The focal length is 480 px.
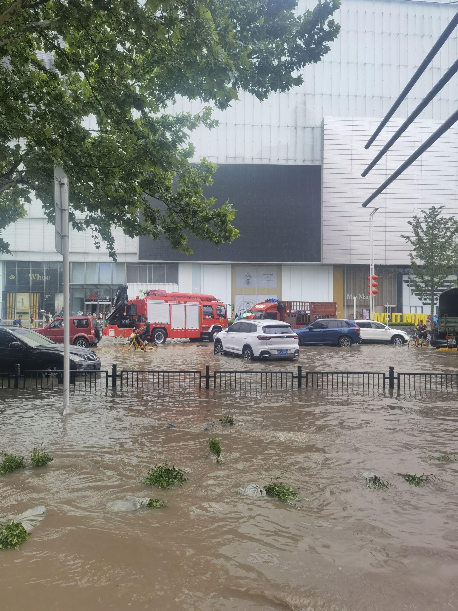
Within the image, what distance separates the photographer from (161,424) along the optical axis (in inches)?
318

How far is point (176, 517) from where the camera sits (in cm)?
435

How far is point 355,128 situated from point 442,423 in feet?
177

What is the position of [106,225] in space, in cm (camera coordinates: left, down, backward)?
(355, -231, -1402)

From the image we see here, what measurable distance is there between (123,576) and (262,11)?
9260 millimetres

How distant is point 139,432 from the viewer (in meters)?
7.52

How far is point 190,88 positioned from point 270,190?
46.0 meters

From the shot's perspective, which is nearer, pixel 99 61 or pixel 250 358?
pixel 99 61

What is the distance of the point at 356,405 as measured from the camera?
397 inches

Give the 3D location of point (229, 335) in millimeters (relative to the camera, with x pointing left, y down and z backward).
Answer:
(-6, 1276, -20766)

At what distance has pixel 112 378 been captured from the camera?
37.4 feet

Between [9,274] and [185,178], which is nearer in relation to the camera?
[185,178]

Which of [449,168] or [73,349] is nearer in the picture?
[73,349]

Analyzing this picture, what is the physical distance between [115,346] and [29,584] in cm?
2456

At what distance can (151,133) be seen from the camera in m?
11.5

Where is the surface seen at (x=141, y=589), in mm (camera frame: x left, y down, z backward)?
(592, 1918, -3266)

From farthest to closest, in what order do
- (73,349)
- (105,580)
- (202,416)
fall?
(73,349)
(202,416)
(105,580)

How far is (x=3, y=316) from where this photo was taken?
53781 mm

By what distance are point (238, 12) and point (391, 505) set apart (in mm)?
8563

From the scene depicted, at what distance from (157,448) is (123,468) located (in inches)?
36.7

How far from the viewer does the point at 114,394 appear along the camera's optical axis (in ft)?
35.7

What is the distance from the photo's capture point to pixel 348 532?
417 centimetres

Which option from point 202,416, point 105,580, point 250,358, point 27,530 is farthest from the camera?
point 250,358
